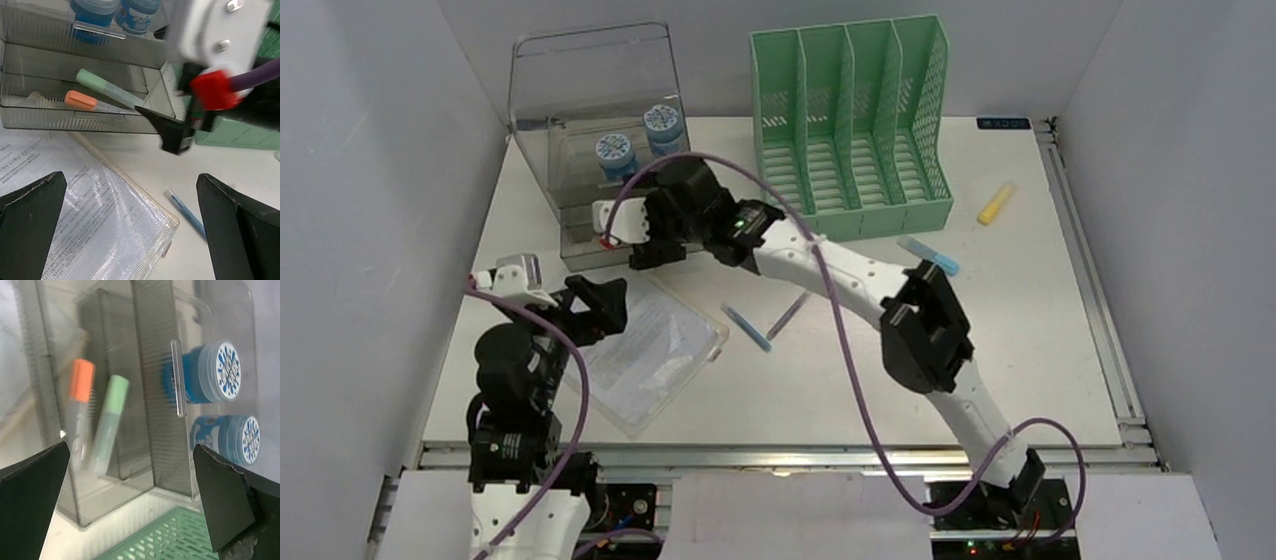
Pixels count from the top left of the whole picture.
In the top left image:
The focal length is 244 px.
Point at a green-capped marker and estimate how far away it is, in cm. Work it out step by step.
Pixel: (107, 87)
Edge pixels: (77, 74), (141, 105)
Apparent size = sqrt((141 - 77)^2 + (105 - 74)^2) = 71 px
True size: about 11.2 cm
Depth = focal length * true size / apparent size = 244 * 11.2 / 71 = 38.5 cm
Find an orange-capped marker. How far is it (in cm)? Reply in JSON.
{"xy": [85, 101], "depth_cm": 35.6}
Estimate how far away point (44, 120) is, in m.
0.315
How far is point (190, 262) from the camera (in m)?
0.377
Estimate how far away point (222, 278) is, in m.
0.106
